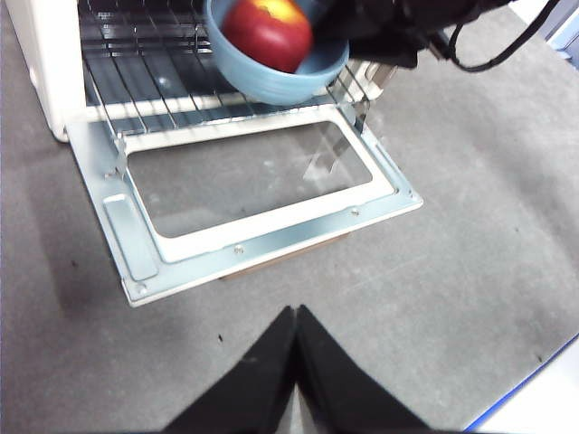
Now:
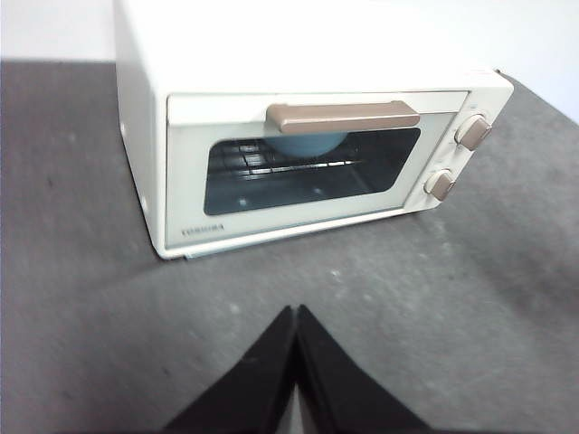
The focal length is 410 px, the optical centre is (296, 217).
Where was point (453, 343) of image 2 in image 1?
[384, 232]
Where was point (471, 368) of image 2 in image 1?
[399, 255]
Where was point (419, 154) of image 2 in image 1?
hidden
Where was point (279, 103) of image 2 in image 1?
out of view
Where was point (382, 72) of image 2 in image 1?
out of view
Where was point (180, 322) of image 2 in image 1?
[90, 213]
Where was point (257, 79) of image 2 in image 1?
out of view
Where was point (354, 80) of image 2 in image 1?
out of view
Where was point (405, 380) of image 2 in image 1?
[335, 268]
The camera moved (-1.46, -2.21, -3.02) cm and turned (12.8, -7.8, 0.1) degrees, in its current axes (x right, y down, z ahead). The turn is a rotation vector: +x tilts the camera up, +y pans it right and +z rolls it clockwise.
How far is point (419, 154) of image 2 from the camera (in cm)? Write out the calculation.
Match in image 1: hidden, so can't triangulate
Depth ≈ 45.4 cm
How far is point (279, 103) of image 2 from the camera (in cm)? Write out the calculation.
Match in image 1: out of view, so can't triangulate
Depth ≈ 31.6 cm
